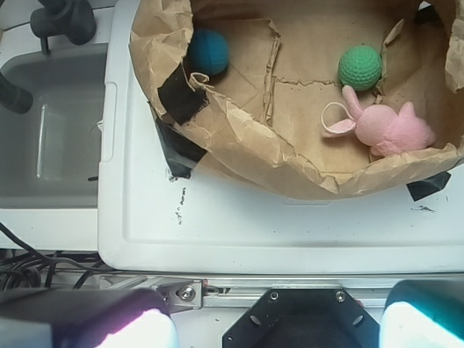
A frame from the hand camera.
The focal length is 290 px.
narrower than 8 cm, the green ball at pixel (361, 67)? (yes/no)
yes
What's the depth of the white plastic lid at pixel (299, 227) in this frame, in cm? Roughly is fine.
29 cm
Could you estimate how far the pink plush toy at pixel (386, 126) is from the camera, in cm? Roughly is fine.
26 cm
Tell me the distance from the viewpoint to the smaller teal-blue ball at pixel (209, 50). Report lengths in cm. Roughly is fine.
26 cm
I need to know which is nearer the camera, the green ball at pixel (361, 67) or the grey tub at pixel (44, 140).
the green ball
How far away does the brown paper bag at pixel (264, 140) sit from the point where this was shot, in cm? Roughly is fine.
17 cm
